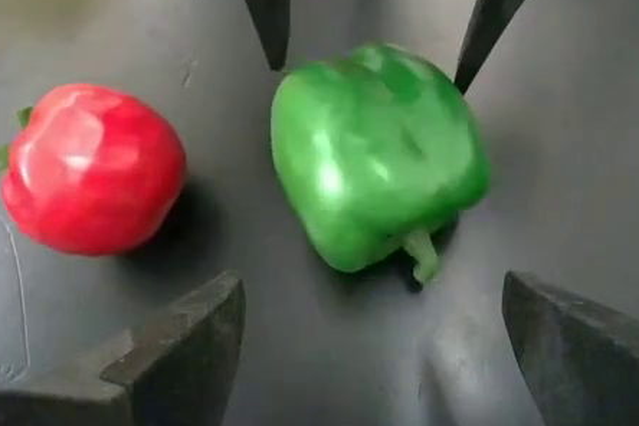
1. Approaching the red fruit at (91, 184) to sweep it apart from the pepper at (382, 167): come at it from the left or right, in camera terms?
right
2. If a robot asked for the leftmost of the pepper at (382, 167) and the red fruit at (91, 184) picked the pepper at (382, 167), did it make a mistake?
yes
